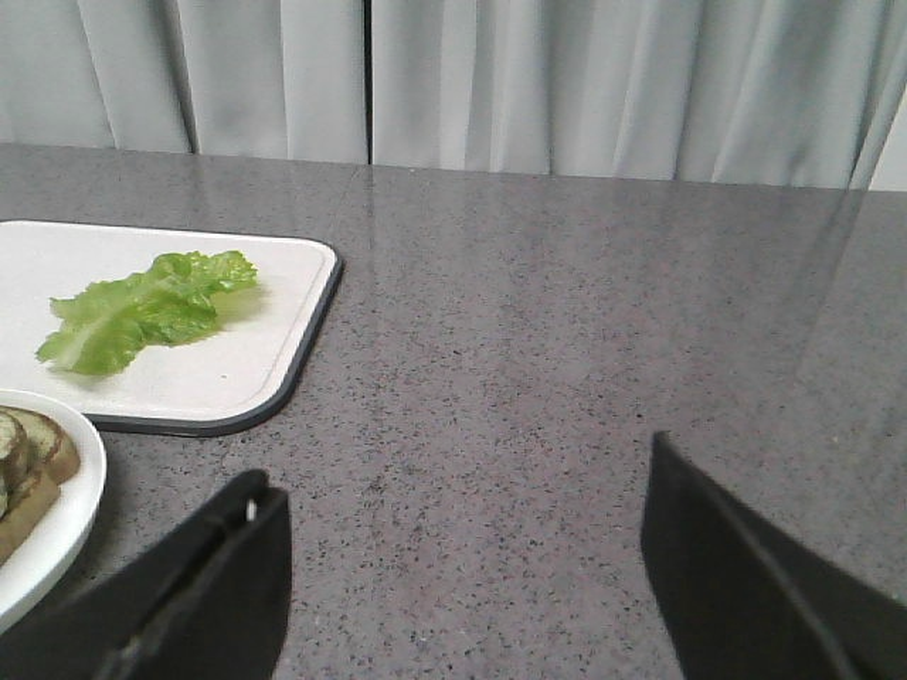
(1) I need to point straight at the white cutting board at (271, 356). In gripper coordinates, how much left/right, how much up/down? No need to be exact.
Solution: 12 centimetres to the left and 11 centimetres down
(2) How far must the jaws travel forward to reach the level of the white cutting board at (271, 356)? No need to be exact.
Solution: 32 centimetres
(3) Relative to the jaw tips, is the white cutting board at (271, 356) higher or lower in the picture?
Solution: higher
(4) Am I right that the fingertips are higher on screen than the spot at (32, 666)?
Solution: yes
